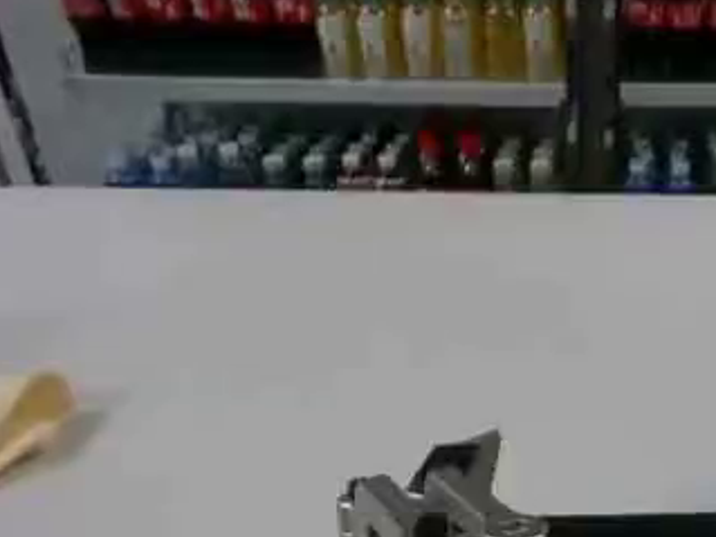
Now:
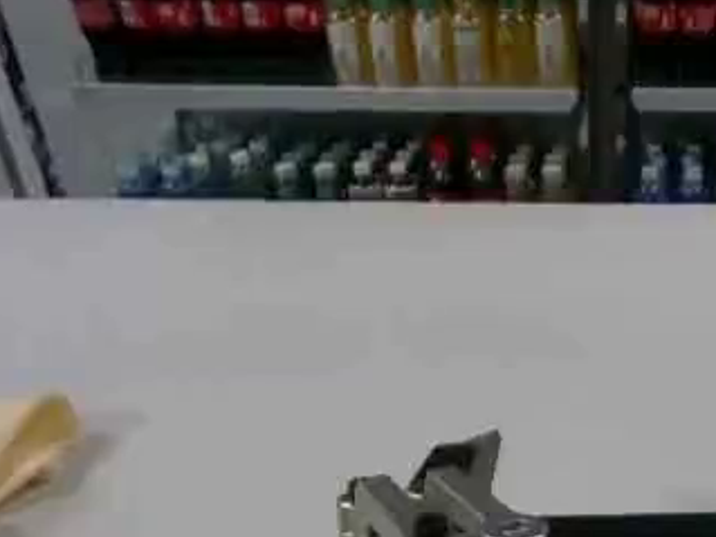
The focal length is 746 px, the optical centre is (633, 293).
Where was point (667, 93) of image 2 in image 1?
[655, 88]
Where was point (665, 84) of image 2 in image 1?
[652, 79]
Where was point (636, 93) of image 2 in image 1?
[623, 88]
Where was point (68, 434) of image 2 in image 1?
[64, 410]
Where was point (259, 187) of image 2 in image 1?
[247, 179]
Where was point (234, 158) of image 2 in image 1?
[223, 150]
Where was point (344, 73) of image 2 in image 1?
[333, 66]
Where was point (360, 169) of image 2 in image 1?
[348, 162]
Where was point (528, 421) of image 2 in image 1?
[509, 401]
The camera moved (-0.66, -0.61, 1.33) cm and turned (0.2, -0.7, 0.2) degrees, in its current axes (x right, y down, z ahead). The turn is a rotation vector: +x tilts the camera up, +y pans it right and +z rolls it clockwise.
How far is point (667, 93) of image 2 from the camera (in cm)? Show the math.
In image 1: (655, 88)
Lens distortion: small
Without the rotation = (655, 88) rotated by (-0.2, 0.7, -0.2) degrees = (663, 91)
Parallax in x = 663 - 667 = -4 px, too small to triangulate
Depth ≈ 130.0 cm
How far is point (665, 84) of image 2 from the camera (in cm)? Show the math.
In image 1: (652, 79)
Lens distortion: small
Without the rotation = (652, 79) rotated by (-0.2, 0.7, -0.2) degrees = (660, 82)
Parallax in x = 660 - 665 = -5 px, too small to triangulate
Depth ≈ 130.8 cm
